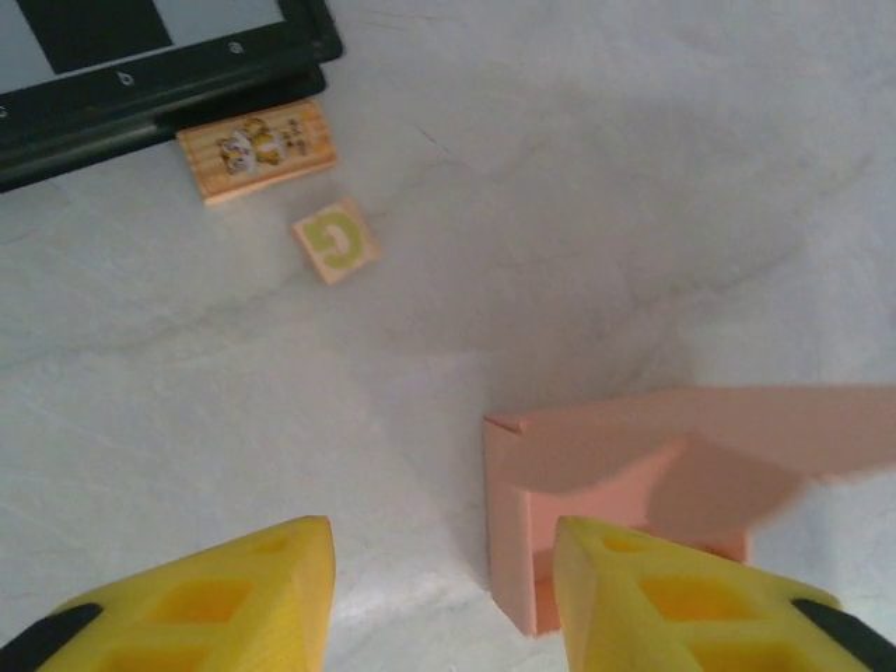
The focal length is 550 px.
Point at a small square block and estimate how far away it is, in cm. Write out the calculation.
Position in the image: (335, 241)
Edge pixels: (319, 210), (354, 271)
Span in pixels = sqrt((354 - 319)^2 + (271 - 210)^2) = 70 px
Real span ≈ 3.1 cm
Depth = focal length * real span / span in pixels = 550 * 3.1 / 70 = 24.4 cm
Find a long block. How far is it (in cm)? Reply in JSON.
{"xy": [256, 147], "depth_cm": 23.0}
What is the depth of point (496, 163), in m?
0.288
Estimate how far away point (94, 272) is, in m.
0.224
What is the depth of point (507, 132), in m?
0.290
